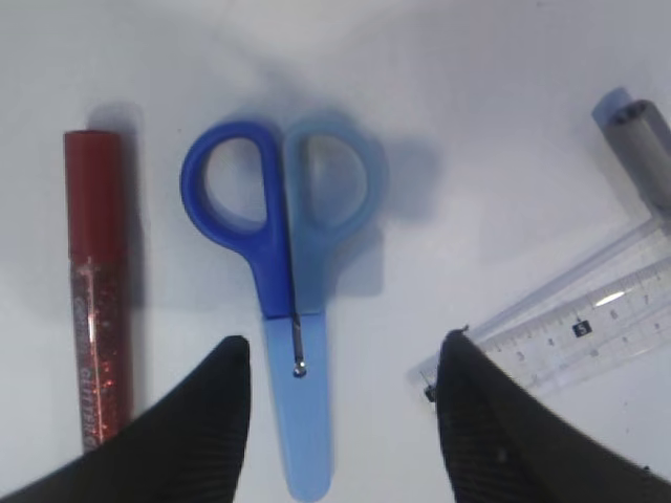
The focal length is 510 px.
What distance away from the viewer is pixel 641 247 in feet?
0.53

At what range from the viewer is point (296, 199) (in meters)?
0.14

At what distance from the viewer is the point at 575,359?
165mm

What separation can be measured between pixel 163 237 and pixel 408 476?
0.11m

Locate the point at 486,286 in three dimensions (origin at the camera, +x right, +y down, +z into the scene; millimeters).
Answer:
(46, 16, 159)

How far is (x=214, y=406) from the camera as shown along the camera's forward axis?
90 millimetres

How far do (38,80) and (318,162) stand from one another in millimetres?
72

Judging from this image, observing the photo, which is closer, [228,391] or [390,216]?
[228,391]

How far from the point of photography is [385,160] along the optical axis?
0.469ft

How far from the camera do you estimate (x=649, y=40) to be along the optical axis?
142mm

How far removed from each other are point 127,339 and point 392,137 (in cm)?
9.2

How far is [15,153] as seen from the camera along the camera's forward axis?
0.13m

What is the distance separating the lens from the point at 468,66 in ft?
0.46

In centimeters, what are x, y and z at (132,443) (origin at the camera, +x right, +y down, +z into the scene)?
(-3.0, 3.0, 7.6)

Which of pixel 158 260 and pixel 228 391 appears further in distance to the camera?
pixel 158 260

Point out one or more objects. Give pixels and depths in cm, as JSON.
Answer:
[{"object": "blue scissors", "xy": [274, 288], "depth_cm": 14.4}, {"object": "desk", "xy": [472, 126], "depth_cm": 14.3}]

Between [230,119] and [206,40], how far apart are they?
2.0 centimetres

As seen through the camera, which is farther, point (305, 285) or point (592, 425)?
point (592, 425)
